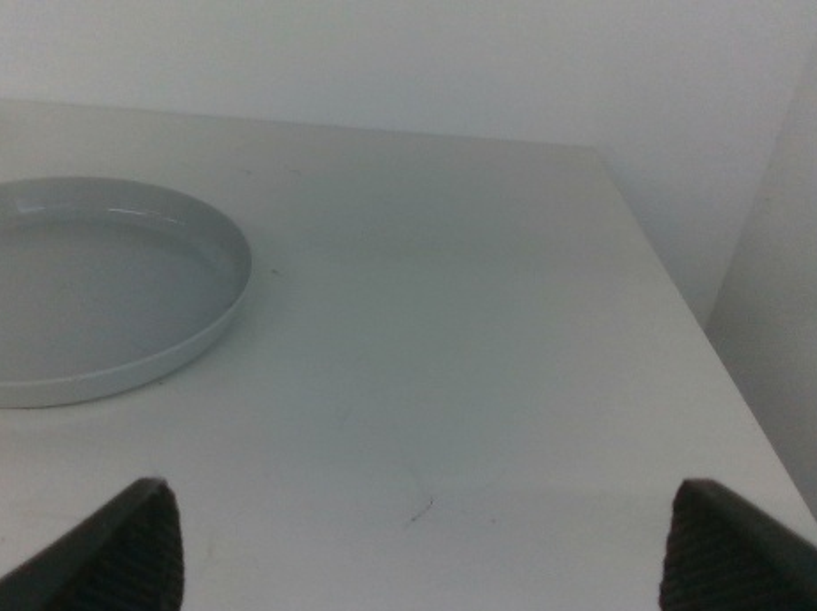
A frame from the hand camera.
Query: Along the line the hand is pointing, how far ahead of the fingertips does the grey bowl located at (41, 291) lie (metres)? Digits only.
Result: 0.277
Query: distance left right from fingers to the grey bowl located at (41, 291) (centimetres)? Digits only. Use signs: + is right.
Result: -17.9
